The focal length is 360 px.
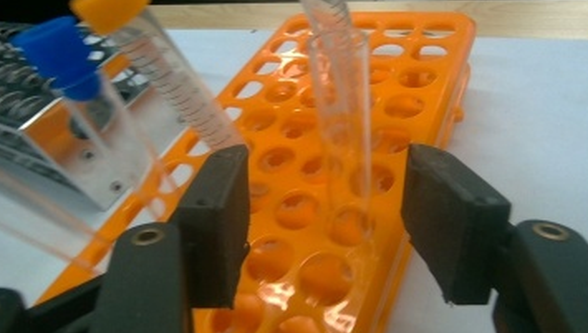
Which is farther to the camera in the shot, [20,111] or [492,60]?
[492,60]

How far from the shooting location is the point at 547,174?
17.9cm

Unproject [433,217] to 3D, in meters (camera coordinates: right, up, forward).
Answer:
(0.033, -0.012, 0.085)

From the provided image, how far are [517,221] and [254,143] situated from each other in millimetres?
130

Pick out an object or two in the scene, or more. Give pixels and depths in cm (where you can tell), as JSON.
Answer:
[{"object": "orange rack", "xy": [423, 78], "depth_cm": 18.0}, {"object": "clear uncapped tube", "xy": [342, 120]}]

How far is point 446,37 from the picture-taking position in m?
0.20

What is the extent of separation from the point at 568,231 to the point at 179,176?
0.15m

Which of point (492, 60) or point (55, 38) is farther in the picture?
point (492, 60)

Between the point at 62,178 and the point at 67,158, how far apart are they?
0.03m

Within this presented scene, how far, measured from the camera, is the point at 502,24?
310mm

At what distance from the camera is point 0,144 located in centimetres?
25.3

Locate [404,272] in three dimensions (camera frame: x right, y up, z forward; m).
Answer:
(0.049, -0.047, 0.158)

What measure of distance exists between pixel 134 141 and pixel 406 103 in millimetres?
117

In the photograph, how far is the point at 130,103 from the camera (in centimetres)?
24.1

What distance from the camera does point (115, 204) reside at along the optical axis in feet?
0.80

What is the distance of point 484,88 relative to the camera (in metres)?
0.23

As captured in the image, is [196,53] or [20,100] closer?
[20,100]

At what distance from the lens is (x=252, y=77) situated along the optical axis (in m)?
0.21
